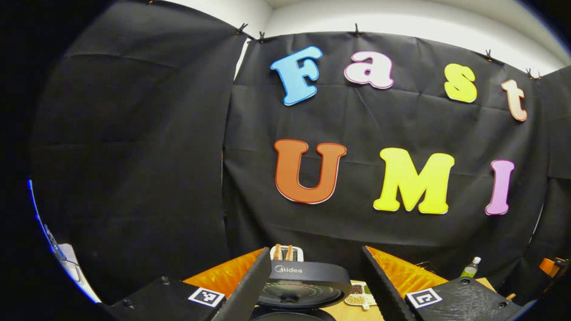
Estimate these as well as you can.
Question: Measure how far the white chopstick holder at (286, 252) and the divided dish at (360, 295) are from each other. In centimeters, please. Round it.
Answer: Roughly 31cm

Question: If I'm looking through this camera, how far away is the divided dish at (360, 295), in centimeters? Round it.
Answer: Roughly 46cm

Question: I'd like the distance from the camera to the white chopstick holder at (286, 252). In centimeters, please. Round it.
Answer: Roughly 59cm

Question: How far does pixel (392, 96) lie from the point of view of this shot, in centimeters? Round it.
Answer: Roughly 67cm

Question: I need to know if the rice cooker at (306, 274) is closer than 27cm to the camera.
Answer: Yes

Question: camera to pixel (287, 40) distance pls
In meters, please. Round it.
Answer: Roughly 0.85m

